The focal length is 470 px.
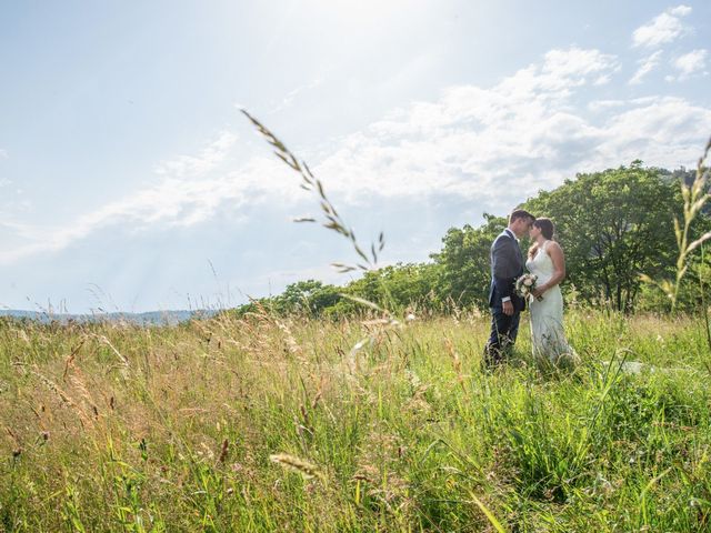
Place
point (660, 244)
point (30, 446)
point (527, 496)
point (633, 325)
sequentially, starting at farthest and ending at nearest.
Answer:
point (660, 244) > point (633, 325) > point (30, 446) > point (527, 496)

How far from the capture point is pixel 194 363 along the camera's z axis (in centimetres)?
462

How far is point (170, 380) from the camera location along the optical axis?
3.95m

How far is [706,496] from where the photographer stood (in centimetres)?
200

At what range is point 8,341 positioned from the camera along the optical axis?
7.68m

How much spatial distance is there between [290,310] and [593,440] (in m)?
6.45

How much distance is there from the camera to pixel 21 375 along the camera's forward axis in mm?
5652

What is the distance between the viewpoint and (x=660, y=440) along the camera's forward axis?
2.76m

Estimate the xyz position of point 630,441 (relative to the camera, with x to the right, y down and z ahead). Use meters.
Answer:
(1.73, 1.10, 2.95)

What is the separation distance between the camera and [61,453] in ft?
9.91

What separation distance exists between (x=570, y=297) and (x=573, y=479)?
5.18 m

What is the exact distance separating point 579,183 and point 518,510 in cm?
3348

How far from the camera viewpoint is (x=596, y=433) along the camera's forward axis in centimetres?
285

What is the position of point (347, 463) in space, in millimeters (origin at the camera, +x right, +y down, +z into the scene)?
(-46, 1085, 2580)

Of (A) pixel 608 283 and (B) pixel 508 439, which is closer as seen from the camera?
(B) pixel 508 439

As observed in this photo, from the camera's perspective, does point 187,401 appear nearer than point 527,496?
No

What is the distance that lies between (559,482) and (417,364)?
2.42 metres

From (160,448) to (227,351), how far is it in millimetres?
2436

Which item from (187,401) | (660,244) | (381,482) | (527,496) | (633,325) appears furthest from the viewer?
(660,244)

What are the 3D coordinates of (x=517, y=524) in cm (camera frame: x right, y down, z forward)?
(77, 123, 223)

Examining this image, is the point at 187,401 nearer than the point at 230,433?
No

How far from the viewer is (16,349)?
23.3ft

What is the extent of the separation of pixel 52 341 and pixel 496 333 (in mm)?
6928
